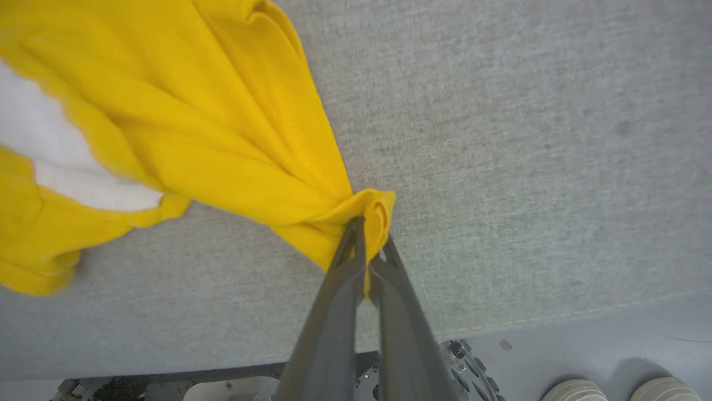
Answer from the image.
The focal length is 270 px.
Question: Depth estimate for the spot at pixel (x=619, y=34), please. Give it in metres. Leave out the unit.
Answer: 0.090

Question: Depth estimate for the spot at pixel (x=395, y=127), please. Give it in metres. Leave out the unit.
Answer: 0.103

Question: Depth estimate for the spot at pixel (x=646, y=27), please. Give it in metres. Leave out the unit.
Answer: 0.091

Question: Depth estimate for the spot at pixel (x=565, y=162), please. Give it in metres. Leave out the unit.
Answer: 0.106

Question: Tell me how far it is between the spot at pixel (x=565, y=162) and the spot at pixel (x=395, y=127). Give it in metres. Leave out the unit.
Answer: 0.069

